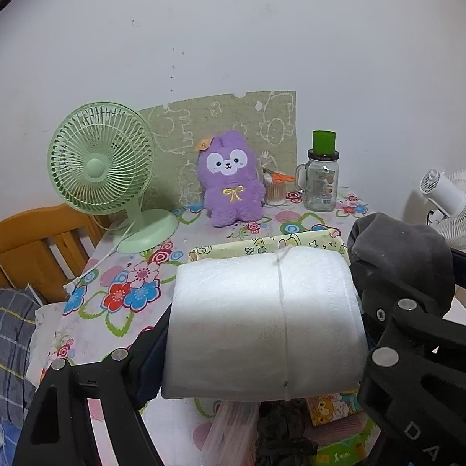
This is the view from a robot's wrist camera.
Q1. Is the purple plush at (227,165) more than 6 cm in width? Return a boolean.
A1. True

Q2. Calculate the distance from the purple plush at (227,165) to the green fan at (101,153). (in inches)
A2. 10 in.

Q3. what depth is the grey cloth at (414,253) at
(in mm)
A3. 100 mm.

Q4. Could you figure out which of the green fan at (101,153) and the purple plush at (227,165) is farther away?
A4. The purple plush.

